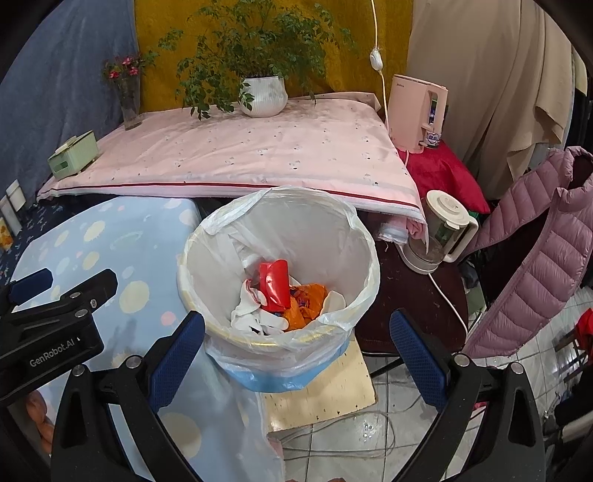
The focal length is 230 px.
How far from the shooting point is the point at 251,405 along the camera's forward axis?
308mm

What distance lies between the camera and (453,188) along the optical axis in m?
0.579

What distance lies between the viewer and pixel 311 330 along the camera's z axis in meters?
0.203

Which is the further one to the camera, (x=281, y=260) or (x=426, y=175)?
(x=426, y=175)

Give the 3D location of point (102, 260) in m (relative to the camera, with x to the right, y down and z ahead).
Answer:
(-0.323, 0.018, 0.277)

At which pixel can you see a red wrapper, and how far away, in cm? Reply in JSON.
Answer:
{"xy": [274, 286], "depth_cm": 40.6}

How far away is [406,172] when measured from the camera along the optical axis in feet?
1.235

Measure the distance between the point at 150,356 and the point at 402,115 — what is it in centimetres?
73.5

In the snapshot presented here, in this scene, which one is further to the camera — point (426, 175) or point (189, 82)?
point (426, 175)

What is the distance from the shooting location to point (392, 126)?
0.582 meters

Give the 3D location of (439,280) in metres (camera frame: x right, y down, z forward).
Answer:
(0.414, 0.091, 0.580)

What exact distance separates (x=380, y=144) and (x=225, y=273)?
446mm

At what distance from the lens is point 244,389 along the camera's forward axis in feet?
0.978

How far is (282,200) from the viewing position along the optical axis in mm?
355

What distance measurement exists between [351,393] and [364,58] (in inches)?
38.54

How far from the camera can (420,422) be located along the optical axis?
650 mm

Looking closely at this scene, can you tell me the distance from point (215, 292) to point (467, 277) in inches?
40.63

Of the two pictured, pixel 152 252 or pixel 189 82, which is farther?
pixel 189 82
